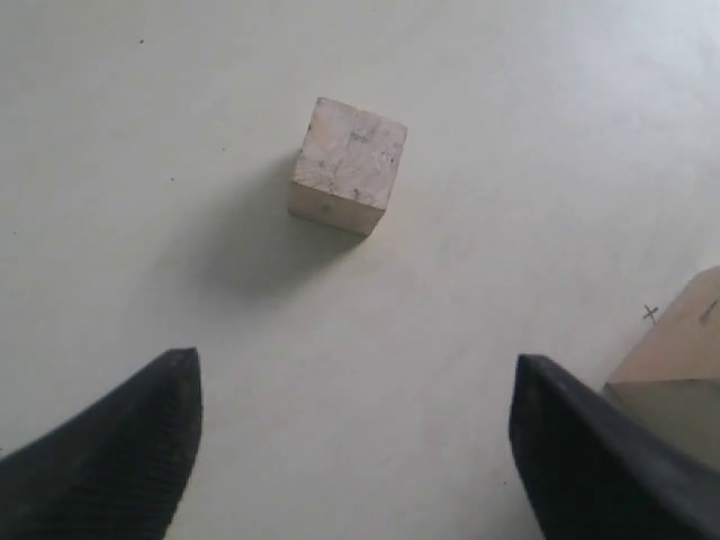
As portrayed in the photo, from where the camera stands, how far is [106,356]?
22.0cm

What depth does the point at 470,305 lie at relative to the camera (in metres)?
0.25

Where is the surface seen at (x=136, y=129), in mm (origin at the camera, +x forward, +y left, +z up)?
(247, 98, 51)

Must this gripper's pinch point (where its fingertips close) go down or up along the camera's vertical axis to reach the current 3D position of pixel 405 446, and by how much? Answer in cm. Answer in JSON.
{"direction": "down", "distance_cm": 5.1}

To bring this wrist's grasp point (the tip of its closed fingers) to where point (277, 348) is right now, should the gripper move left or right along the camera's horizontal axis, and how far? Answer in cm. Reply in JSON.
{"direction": "left", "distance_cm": 3.5}

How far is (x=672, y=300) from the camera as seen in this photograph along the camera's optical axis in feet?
0.88

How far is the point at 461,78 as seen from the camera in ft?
0.93

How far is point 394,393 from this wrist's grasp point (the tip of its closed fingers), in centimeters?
11.9

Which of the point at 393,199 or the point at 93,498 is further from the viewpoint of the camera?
the point at 393,199

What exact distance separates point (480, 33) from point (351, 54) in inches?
2.81

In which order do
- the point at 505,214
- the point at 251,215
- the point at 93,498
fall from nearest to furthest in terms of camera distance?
the point at 93,498 → the point at 251,215 → the point at 505,214

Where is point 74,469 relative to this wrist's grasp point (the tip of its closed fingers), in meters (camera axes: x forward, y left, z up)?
(-0.048, 0.038, 0.003)

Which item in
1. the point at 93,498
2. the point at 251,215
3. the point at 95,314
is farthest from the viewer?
the point at 251,215

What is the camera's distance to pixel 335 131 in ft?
0.72

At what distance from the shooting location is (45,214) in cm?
23.0

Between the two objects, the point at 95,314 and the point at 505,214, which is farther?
the point at 505,214

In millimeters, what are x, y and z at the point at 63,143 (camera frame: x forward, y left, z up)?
(240, 126, 43)

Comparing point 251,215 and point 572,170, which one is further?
point 572,170

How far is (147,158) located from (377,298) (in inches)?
4.65

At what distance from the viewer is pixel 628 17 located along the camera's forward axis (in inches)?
12.22

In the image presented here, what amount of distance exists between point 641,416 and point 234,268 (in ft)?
0.61

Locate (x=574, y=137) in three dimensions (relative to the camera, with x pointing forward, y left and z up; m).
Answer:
(0.284, -0.110, 0.054)

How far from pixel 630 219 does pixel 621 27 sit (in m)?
0.11

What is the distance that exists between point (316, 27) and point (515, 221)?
0.14 metres

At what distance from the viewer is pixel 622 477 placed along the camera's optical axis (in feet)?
0.25

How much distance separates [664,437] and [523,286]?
8.5cm

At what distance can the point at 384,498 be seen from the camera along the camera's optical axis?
222 millimetres
